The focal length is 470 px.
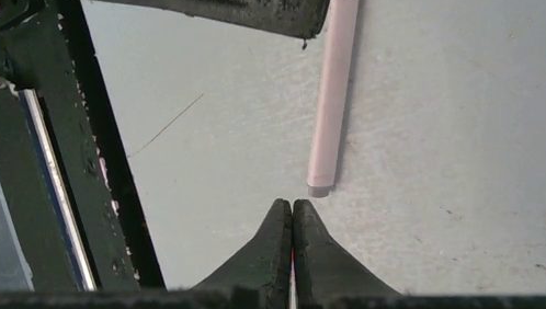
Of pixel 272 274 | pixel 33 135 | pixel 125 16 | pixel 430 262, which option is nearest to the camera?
pixel 272 274

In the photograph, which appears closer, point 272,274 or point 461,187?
point 272,274

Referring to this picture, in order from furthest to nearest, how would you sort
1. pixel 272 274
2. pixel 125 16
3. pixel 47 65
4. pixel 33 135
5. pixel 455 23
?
pixel 33 135
pixel 47 65
pixel 125 16
pixel 455 23
pixel 272 274

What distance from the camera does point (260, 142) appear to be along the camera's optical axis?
245 mm

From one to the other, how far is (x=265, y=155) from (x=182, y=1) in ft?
0.53

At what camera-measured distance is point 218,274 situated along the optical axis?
90 mm

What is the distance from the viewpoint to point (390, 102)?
205 mm

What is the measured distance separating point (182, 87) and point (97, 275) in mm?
164

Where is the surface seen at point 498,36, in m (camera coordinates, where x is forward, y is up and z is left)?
(0.177, 0.046, -0.087)

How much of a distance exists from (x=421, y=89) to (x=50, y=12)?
0.24 metres

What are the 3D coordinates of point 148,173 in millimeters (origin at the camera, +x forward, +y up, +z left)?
(292, -12, 76)

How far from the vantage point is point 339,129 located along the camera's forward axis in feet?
0.72

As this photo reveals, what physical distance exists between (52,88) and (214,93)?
134 millimetres

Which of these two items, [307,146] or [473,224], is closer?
[473,224]

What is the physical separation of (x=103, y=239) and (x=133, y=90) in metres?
0.11

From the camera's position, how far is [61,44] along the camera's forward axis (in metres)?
0.30

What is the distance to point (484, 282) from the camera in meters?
0.20

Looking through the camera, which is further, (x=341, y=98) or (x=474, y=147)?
(x=341, y=98)

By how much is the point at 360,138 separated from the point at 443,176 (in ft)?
0.13

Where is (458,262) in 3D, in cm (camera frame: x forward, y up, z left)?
(20.5, -4.8, -8.2)

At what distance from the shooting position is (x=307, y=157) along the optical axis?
233 mm

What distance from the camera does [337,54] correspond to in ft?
0.69

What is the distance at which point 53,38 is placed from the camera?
307 mm
